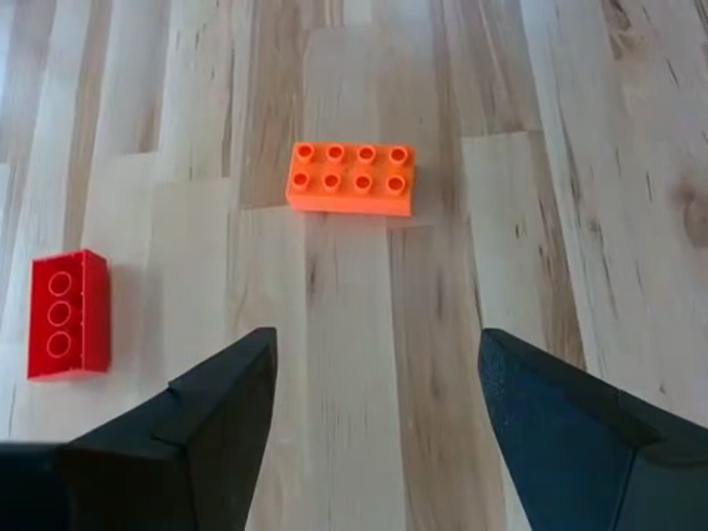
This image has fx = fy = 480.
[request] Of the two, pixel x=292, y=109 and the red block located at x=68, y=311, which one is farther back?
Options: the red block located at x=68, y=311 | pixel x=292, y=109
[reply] pixel x=292, y=109
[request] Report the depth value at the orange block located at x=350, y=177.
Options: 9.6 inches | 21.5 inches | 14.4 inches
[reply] 9.6 inches
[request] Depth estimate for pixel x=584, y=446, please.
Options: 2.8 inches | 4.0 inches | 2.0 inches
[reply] 2.8 inches
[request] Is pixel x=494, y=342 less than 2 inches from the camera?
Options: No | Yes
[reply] No
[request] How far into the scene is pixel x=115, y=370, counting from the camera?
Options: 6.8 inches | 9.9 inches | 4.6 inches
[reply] 9.9 inches
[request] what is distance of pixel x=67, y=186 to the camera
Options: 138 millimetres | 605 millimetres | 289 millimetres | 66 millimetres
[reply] 289 millimetres
